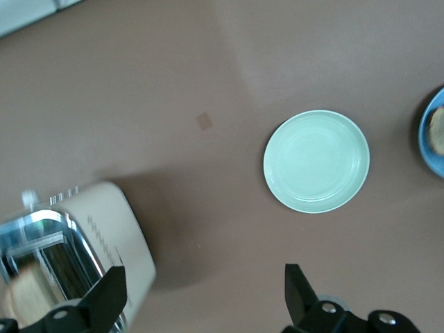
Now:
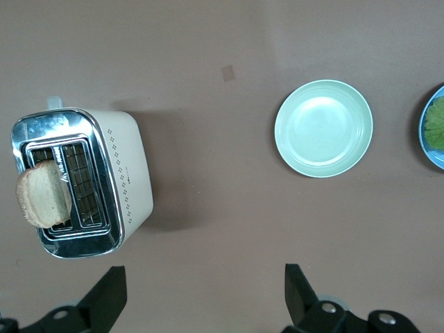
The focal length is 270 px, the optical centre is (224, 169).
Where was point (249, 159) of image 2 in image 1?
[244, 204]
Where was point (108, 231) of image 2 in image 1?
hidden
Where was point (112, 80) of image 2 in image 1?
[88, 150]
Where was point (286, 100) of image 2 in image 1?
[271, 139]
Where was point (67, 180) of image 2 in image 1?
[55, 280]
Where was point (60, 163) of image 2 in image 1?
[44, 265]
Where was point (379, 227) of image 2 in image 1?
[396, 249]
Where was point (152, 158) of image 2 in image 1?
[145, 220]
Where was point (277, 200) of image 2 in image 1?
[282, 239]
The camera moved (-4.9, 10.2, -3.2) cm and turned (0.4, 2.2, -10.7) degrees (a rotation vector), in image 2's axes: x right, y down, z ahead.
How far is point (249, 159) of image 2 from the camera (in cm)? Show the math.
Match in image 1: (244, 204)
Lens distortion: small
Corrected for the turn = (244, 204) rotated by (-0.4, -2.2, 10.7) degrees = (227, 208)
Disparity in y = 208 - 159 = 49 px
Pixels from centre = 208 - 169 = 39 px
Depth = (focal length * move down - pixels from centre * move ahead) / disparity = (270 * 10.2 - 39 * (-3.2)) / 49 = (2754 - (-124.8)) / 49 = 2878.8 / 49 = 58.8 cm
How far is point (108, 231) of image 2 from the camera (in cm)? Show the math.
Match in image 1: hidden, so can't triangulate
Estimated depth ~ 44.2 cm
